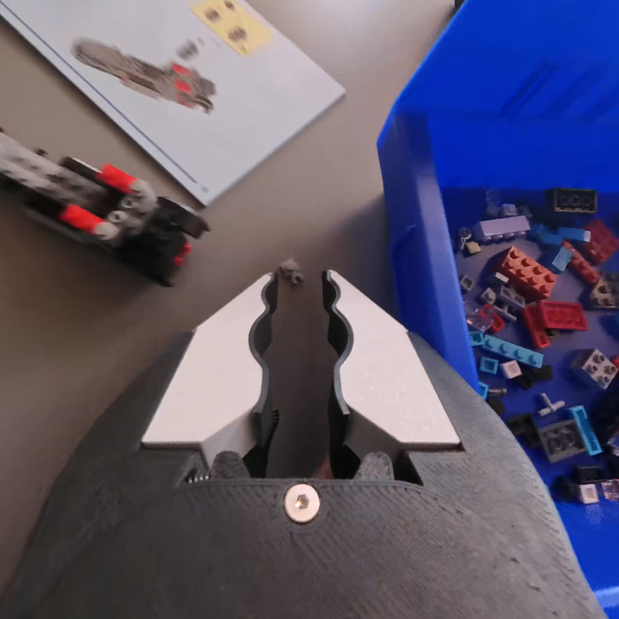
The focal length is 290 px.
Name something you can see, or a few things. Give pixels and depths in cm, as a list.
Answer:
- blue bin (418, 189): 12.6 cm
- open instruction booklet (166, 51): 17.7 cm

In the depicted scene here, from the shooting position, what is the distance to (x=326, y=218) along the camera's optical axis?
173 mm

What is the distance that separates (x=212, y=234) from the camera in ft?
0.523

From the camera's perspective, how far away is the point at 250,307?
0.106 meters

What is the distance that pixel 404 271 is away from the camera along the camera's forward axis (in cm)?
13.3

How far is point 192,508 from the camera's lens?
5.0cm

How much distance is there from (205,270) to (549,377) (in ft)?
0.650

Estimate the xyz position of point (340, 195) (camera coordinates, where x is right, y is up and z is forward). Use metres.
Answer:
(0.018, 0.070, 0.178)

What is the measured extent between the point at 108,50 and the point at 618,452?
0.371 metres

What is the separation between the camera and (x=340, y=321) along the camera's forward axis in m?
0.103

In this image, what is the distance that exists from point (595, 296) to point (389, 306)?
129mm

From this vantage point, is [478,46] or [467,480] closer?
[467,480]

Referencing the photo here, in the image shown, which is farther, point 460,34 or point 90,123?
point 90,123

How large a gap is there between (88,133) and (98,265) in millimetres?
80

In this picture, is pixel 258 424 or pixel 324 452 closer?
pixel 258 424

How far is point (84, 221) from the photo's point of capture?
0.121 metres

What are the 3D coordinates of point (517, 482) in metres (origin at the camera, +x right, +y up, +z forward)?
(0.041, -0.035, 0.060)

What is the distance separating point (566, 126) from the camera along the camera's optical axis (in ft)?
0.496
